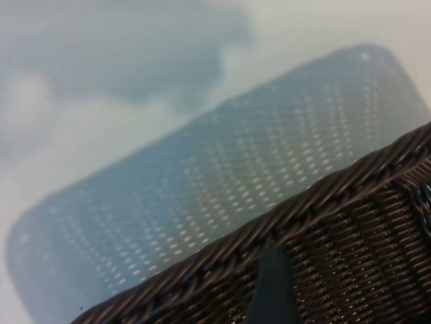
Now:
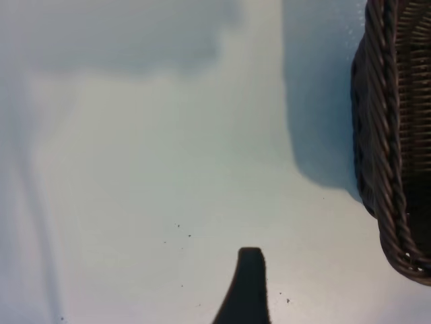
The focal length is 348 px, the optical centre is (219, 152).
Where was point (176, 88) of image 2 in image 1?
[94, 131]
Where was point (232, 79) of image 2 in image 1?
[162, 124]
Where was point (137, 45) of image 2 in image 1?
[49, 80]
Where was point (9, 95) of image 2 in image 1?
out of view
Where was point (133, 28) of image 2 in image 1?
[45, 60]
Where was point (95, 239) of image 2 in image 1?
out of view
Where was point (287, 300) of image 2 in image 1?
out of view
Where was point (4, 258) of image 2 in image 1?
out of view
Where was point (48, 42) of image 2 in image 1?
out of view
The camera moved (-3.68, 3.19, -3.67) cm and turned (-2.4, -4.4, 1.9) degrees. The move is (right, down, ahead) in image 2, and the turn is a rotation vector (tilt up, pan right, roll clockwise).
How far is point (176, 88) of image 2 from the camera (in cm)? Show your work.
Match in image 1: (94, 131)
Lens distortion: small
With the camera's turn undone = (94, 131) rotated by (2.4, 4.4, -1.9) degrees = (122, 121)
Parallax in x = 122 − 176 = -54 px
Pixels from centre = 122 − 219 = -97 px
Depth = (focal length × move right − pixels from centre × move ahead) / parallax = (348 × (-3.68) − (-97) × (-3.67)) / (-54) = (-1280.64 − 355.99) / (-54) = -1636.63 / (-54) = 30.3 cm
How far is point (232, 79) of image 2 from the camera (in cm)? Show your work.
Match in image 1: (162, 124)
Lens distortion: small
With the camera's turn undone = (162, 124) rotated by (2.4, 4.4, -1.9) degrees = (188, 111)
Parallax in x = 188 − 232 = -44 px
Pixels from centre = 188 − 219 = -31 px
Depth = (focal length × move right − pixels from centre × move ahead) / parallax = (348 × (-3.68) − (-31) × (-3.67)) / (-44) = (-1280.64 − 113.77) / (-44) = -1394.41 / (-44) = 31.7 cm
